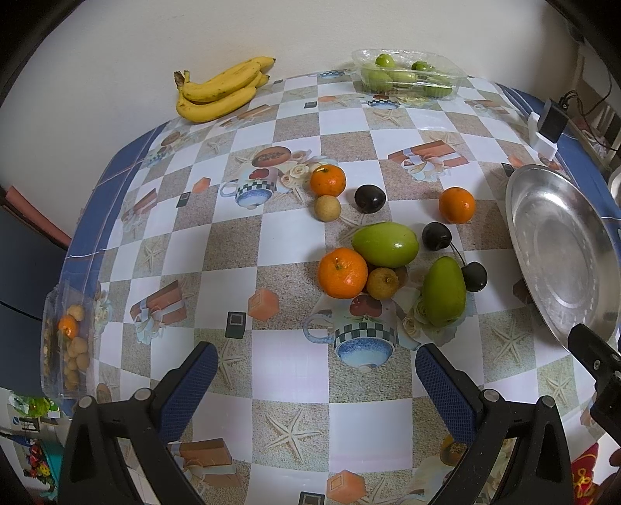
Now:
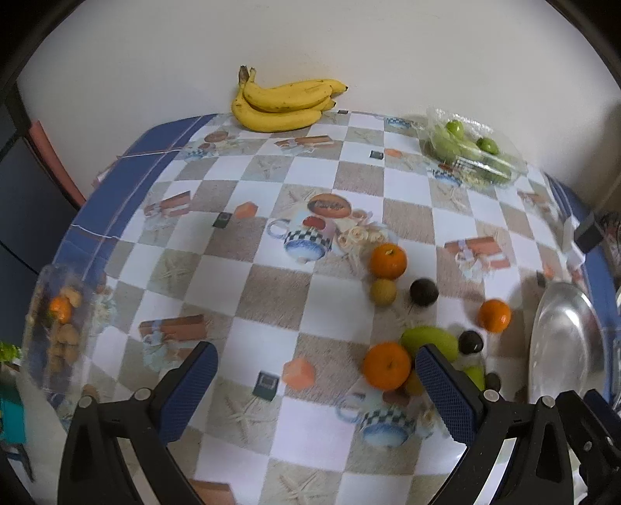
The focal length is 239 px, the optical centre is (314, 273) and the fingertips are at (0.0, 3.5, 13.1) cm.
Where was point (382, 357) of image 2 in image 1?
[331, 261]
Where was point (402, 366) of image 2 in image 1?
[355, 266]
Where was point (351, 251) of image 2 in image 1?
[295, 186]
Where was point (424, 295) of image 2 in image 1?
[368, 201]
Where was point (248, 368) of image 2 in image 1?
[218, 313]
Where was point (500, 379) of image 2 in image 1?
[485, 270]
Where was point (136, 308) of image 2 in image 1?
[126, 297]
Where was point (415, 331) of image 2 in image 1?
[364, 232]
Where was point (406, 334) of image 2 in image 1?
[355, 237]
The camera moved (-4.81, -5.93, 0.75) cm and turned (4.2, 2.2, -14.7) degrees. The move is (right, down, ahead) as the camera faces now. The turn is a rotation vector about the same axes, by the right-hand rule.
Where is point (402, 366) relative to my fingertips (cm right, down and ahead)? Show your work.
Match in image 1: (355, 266)
Lens distortion: too large to triangulate
Depth by eye: about 16.9 cm
Right of the camera: about 6.9 cm
Down from the camera: about 7.3 cm
Offset = (right, down, depth) - fingertips = (6.9, 7.3, 16.9) - (0.0, 3.5, 13.1) = (6.9, 3.8, 3.8) cm
Between the fingers? no
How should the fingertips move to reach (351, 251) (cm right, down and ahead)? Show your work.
Match in image 1: (295, 186)
Lens distortion: too large to triangulate
Depth by eye: about 25.3 cm
Right of the camera = (x - centre x) * depth / focal length = (351 - 314) * 25.3 / 239 = 3.9 cm
Down from the camera = (y - centre y) * depth / focal length = (251 - 273) * 25.3 / 239 = -2.3 cm
Offset = (right, down, depth) - fingertips = (3.9, -2.3, 25.3) - (0.0, 3.5, 13.1) = (3.9, -5.8, 12.2) cm
Between the fingers? no
